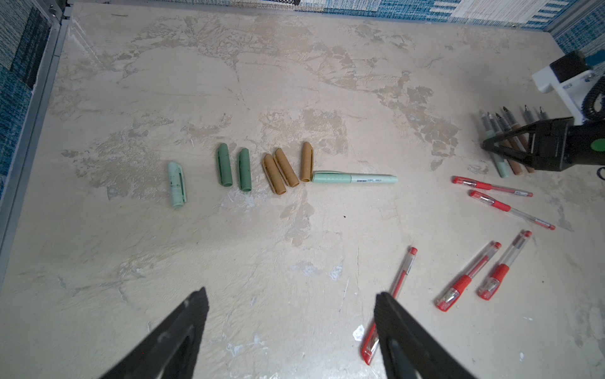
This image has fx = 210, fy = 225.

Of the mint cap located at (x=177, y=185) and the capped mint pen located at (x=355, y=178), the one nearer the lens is the mint cap.
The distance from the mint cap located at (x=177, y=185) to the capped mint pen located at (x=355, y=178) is 24.4 cm.
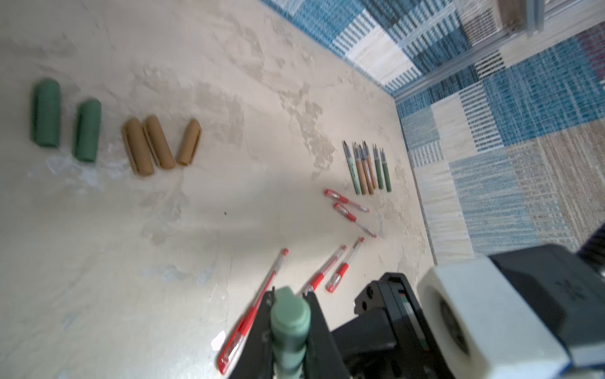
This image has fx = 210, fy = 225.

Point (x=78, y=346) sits 17.1 cm from the camera.
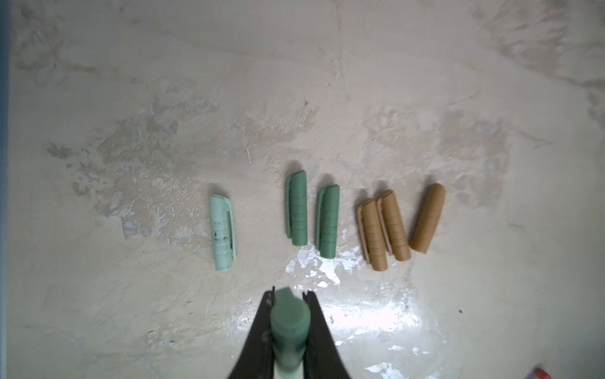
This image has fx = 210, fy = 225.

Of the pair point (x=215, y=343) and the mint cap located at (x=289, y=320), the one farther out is point (x=215, y=343).
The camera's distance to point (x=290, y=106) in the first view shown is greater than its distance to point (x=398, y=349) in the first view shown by 27.7 cm.
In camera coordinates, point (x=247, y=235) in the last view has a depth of 18.2 cm.
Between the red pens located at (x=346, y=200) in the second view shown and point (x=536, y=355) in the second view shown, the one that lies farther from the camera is the red pens located at (x=346, y=200) in the second view shown.
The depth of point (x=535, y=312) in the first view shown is 30.3 cm.
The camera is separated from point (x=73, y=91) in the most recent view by 16.7 cm.
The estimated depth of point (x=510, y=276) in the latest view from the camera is 20.5 cm.
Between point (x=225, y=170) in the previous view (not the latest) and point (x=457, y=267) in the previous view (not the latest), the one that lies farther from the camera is point (x=225, y=170) in the previous view (not the latest).
